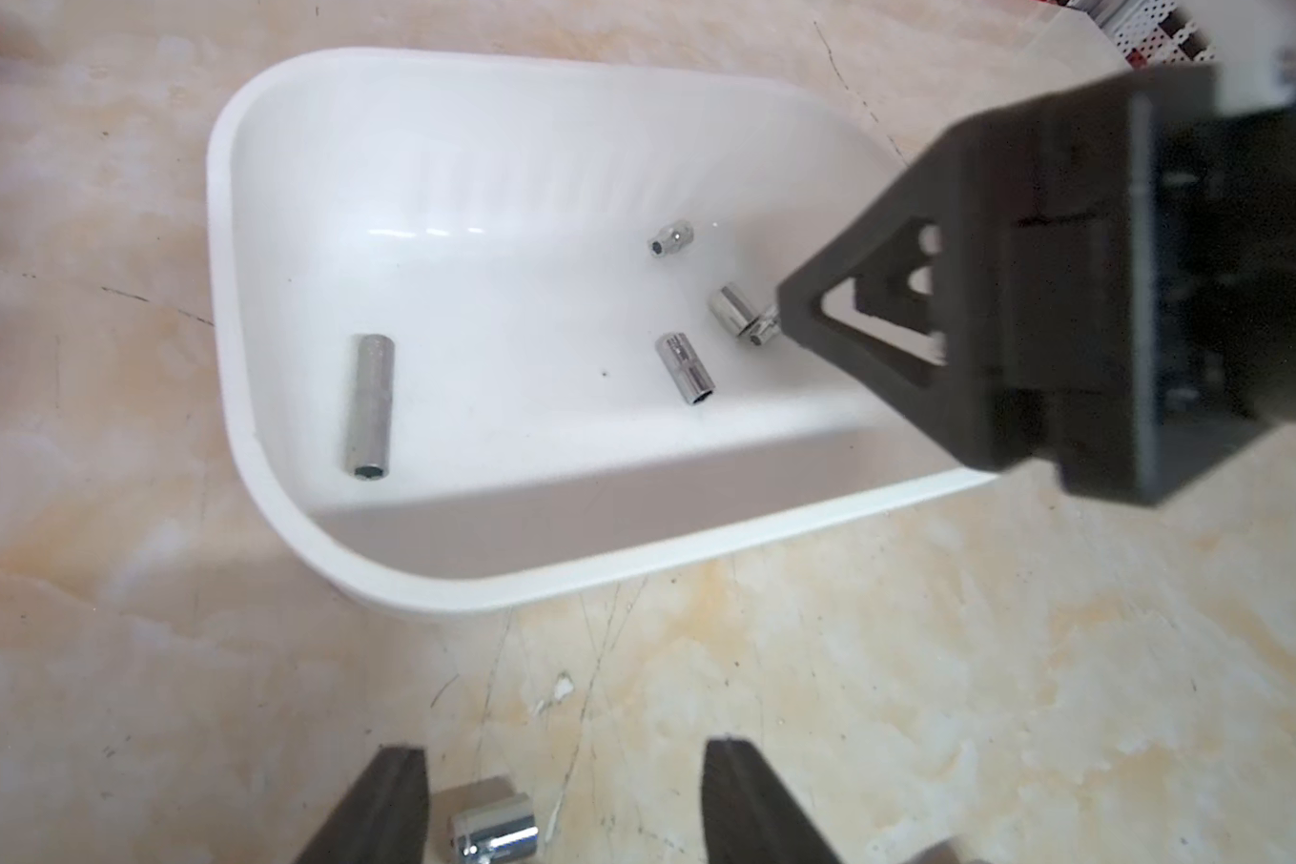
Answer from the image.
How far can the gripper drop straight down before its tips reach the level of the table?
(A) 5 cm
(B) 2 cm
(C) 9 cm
(C) 9 cm
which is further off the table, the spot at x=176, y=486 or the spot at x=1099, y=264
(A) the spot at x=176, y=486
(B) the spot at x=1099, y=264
(B) the spot at x=1099, y=264
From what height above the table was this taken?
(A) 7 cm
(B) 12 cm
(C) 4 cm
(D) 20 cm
(D) 20 cm
